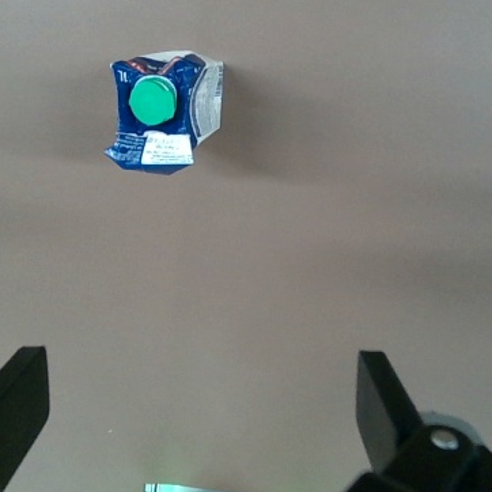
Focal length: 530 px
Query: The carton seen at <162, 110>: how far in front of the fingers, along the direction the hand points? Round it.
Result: I'd say 0.20 metres.
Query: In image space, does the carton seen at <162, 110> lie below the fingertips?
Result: No.
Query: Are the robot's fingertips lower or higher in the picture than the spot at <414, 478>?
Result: The robot's fingertips are higher in the picture.
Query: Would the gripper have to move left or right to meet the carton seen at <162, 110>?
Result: It's left for the carton seen at <162, 110>.
